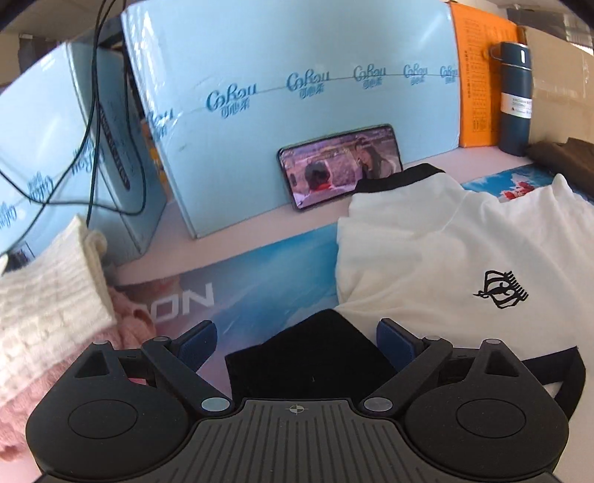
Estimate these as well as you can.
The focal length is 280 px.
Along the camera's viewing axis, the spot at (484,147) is 17 in out.
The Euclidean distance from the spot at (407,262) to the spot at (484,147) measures 18 in.
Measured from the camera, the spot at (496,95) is 15 in away.
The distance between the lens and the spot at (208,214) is 11 in.
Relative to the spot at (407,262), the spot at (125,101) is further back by 3 in.
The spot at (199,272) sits 9 in from the camera.
